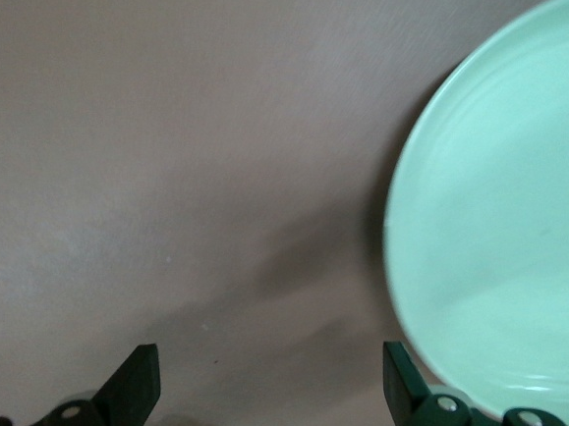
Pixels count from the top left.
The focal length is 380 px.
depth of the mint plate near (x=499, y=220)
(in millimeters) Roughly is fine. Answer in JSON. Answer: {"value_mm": 180}
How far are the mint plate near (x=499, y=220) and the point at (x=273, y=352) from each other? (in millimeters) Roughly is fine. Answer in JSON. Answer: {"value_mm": 135}
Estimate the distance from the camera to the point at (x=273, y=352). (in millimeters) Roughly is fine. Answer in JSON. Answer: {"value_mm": 208}
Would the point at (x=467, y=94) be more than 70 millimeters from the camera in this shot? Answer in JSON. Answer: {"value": true}
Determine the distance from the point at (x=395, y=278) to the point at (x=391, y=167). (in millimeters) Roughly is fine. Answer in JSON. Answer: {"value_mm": 53}
